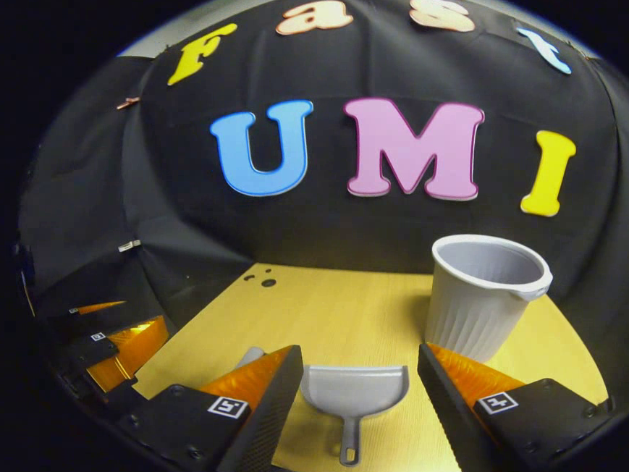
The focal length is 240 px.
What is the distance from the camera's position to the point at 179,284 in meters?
0.830

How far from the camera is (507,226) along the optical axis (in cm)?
51.2

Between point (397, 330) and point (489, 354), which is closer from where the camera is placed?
point (489, 354)

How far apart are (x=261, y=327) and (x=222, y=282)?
41.4 cm

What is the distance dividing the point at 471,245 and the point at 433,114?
0.378m

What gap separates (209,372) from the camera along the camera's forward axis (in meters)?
0.394

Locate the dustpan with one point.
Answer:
[353,394]

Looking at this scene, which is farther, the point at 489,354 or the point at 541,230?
the point at 541,230

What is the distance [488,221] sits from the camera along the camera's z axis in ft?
1.737

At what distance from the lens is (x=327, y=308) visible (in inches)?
24.02

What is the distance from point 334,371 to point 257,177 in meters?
0.615

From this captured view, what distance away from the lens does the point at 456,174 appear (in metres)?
0.502

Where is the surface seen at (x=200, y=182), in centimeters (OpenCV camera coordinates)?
(-42.3, -22.2, 75.6)

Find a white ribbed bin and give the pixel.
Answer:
(482, 296)

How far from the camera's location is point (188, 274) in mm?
842

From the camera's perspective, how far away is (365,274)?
2.512 feet

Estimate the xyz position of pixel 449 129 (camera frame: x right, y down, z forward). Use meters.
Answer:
(0.319, -0.312, 0.453)

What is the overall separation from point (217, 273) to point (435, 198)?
0.839m
